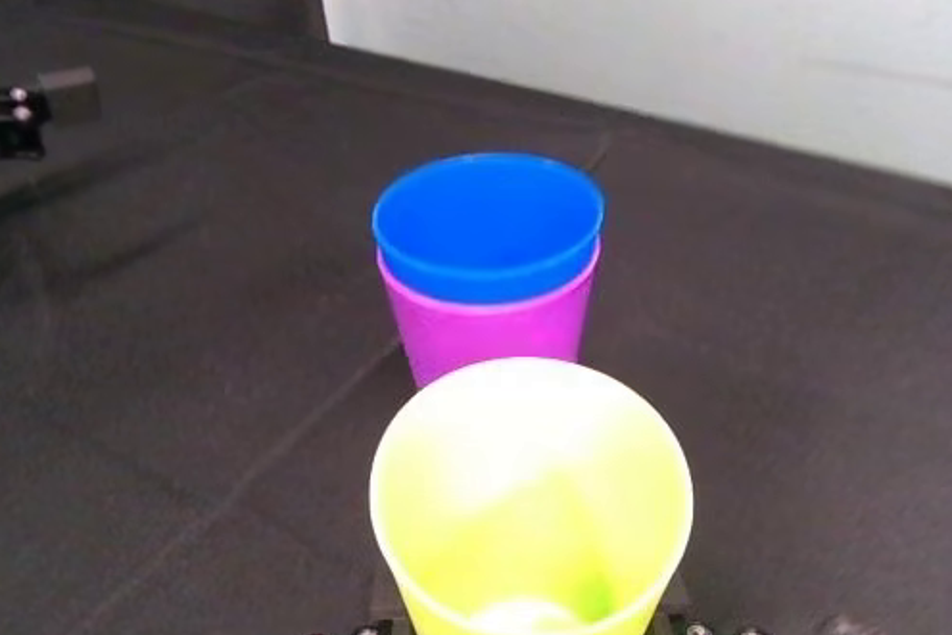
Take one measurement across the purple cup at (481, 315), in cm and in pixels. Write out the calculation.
True size ≈ 5.4 cm
Opposite edges: (396, 319), (584, 311)
Size in the image = √((584 − 396)² + (319 − 311)²) = 188 px
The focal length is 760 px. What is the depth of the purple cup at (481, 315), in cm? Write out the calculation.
Depth = focal length × true size / size in the image = 760 × 5.4 / 188 = 21.8 cm
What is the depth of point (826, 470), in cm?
25.3
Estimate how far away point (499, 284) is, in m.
0.190
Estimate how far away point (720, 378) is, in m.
0.288
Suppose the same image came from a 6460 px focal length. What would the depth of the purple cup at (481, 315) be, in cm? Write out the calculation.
Depth = focal length × true size / size in the image = 6460 × 5.4 / 188 = 185.6 cm
